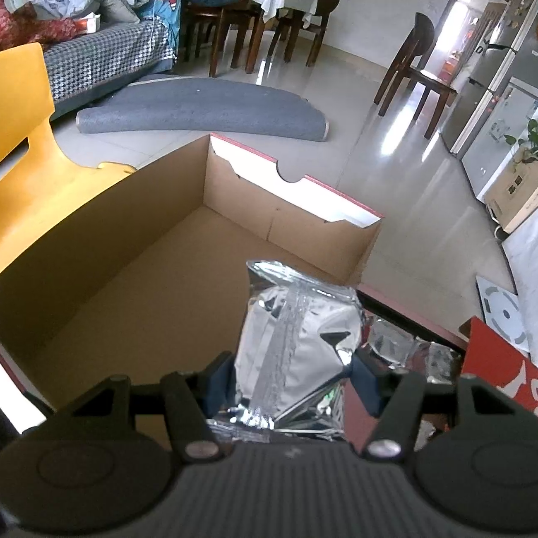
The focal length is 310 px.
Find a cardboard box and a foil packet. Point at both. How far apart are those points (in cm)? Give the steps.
Cardboard box: pixel (518, 191), depth ≈ 106.5 cm
Foil packet: pixel (300, 340), depth ≈ 14.1 cm
Difference across the image ≈ 110.0 cm
Depth difference = 106.5 − 14.1 = 92.4 cm
Distance = √(difference across the image² + depth difference²) = √(110.0² + 92.4²) = 143.7 cm
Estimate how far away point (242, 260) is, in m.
0.382
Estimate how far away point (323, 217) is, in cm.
34.6
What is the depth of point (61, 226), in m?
0.206
